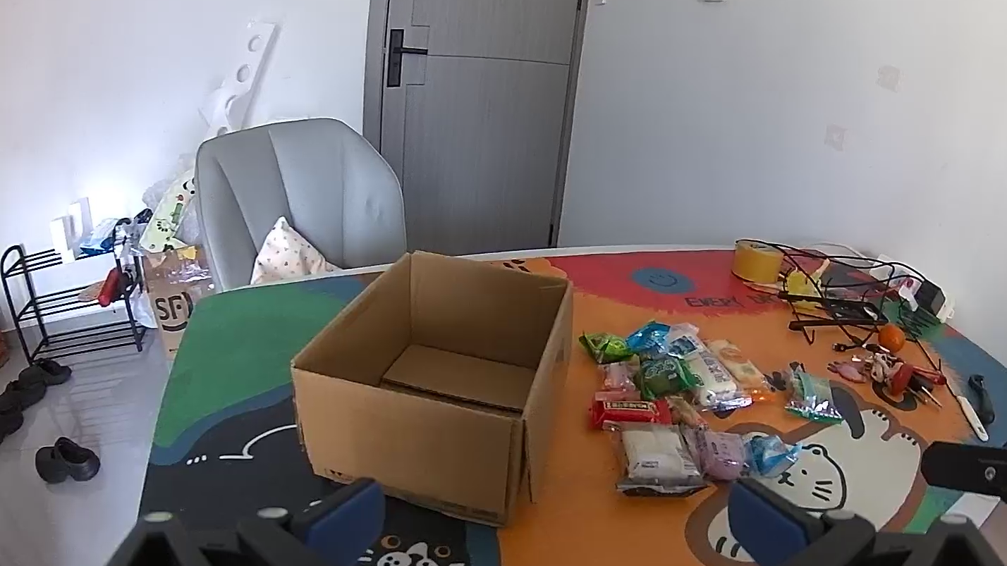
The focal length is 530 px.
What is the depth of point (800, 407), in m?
0.494
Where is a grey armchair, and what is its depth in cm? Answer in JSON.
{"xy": [311, 172], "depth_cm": 95.5}
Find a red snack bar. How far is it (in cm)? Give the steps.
Location: (605, 411)
Edge pixels: (590, 412), (669, 412)
Apparent size = 669 - 590 = 79 px
Real size: about 7.1 cm
Depth = focal length * real size / apparent size = 530 * 7.1 / 79 = 47.6 cm
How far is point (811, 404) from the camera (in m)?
0.488
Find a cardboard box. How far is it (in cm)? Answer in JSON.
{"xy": [413, 417], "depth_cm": 29.8}
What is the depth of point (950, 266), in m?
0.805
